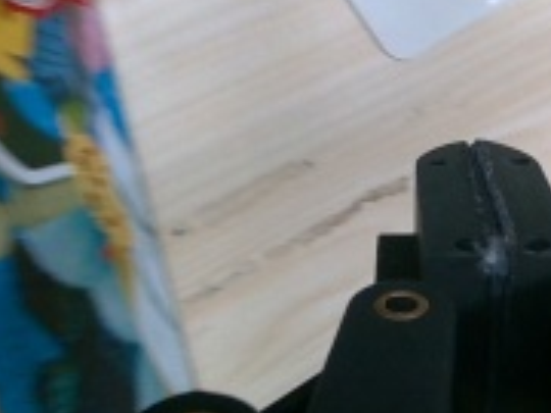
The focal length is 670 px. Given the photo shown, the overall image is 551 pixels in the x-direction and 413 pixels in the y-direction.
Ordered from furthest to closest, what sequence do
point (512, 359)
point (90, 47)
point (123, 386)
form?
1. point (90, 47)
2. point (123, 386)
3. point (512, 359)

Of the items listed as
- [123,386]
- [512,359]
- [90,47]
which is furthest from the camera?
[90,47]

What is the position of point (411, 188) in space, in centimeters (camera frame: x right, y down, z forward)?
(5.3, -0.7, 25.5)

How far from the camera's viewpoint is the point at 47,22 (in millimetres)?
239

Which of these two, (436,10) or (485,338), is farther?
(436,10)

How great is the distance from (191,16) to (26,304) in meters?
0.12

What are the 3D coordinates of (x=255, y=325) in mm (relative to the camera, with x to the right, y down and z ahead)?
(-6, 43, 251)

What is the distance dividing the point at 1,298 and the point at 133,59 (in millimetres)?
106

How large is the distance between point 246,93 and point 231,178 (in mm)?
34

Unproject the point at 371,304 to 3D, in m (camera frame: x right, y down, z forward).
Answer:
(0.011, 0.011, 0.076)

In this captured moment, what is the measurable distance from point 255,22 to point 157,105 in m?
0.05

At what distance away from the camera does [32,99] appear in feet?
0.73

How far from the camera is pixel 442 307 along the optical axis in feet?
0.24

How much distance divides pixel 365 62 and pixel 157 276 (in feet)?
0.37

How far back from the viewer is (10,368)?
190 mm

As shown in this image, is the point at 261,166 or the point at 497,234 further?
the point at 261,166

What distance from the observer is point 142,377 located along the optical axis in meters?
0.23

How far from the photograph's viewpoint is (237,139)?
0.26 m

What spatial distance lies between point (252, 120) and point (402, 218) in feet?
0.23

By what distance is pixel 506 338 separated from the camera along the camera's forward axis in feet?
0.27

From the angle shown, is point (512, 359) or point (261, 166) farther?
point (261, 166)

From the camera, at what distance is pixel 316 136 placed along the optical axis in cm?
25.8

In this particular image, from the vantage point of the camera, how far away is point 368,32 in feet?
0.86
